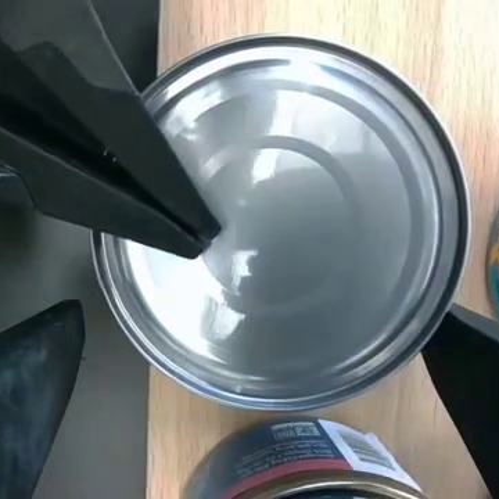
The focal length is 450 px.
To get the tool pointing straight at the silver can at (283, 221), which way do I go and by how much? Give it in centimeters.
Right: 0.5 cm, up: 2.4 cm
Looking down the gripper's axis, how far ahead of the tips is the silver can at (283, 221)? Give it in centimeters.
0.9 cm
